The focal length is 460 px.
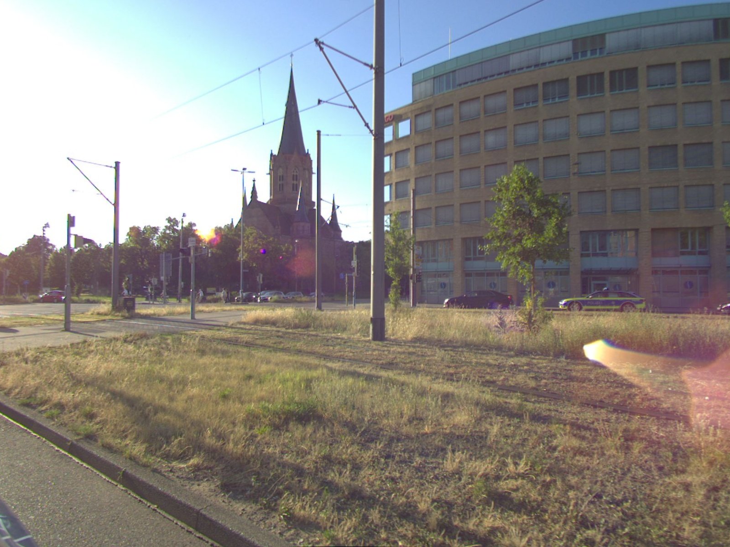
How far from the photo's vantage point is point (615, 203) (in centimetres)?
4150

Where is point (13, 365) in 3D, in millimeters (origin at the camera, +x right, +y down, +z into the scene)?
(-5898, 1499, 7406)

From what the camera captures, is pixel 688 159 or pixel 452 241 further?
pixel 452 241

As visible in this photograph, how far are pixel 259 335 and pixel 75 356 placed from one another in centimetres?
558

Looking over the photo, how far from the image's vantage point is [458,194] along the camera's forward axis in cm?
4786

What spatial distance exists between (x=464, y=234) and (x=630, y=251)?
14.8 meters

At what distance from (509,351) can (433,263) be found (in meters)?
43.5

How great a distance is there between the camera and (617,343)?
29.0ft

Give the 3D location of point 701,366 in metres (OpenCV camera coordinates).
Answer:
(5.53, 1.49, 7.72)

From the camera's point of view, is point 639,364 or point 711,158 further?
point 711,158

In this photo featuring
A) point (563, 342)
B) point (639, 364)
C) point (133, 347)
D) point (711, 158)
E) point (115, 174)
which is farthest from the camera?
point (711, 158)

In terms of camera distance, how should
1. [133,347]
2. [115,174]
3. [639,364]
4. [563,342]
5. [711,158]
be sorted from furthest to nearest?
[711,158]
[115,174]
[133,347]
[563,342]
[639,364]

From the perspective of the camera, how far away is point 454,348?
10.7 meters

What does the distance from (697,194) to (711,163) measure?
2702 millimetres

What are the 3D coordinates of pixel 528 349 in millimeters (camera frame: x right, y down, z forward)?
(3469, 1570, 9821)

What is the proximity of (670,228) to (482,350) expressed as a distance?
39.1 m

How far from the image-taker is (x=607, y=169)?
41.6 m

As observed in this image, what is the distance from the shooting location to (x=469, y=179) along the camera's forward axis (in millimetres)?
47405

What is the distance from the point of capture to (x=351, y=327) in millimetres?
14916

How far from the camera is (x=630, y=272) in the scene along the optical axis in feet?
134

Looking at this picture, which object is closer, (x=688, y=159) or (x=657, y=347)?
(x=657, y=347)

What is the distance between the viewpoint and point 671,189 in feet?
132

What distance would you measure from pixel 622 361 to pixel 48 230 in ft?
289
